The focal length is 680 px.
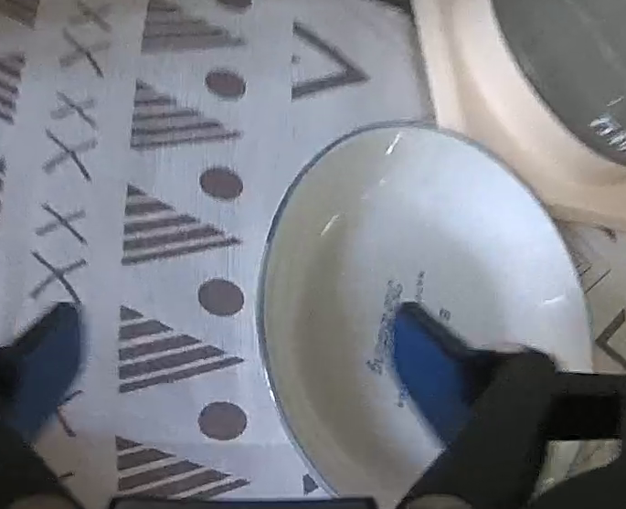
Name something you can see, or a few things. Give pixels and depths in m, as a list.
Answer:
- patterned cloth [66, 128]: 0.241 m

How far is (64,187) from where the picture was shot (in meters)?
0.234

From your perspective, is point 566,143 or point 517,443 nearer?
point 517,443

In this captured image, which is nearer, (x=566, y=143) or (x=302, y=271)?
(x=302, y=271)

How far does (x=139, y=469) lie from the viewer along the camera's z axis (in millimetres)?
217

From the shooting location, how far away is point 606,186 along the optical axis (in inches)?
14.37

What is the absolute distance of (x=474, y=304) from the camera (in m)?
0.311

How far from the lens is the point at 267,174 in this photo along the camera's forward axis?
281mm

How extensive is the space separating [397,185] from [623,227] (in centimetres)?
17.7

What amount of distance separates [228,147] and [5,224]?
0.320 feet

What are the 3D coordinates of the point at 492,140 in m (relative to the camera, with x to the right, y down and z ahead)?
(0.089, -0.054, 0.326)

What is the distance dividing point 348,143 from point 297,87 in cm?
5.2

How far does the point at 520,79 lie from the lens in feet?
1.025

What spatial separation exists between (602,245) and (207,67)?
0.257m

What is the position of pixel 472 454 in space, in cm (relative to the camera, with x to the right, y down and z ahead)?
(1.9, 2.4, 7.7)

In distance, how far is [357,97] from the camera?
1.041ft

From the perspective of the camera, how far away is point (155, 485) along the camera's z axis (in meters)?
0.219

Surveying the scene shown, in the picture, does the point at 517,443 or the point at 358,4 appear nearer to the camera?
the point at 517,443
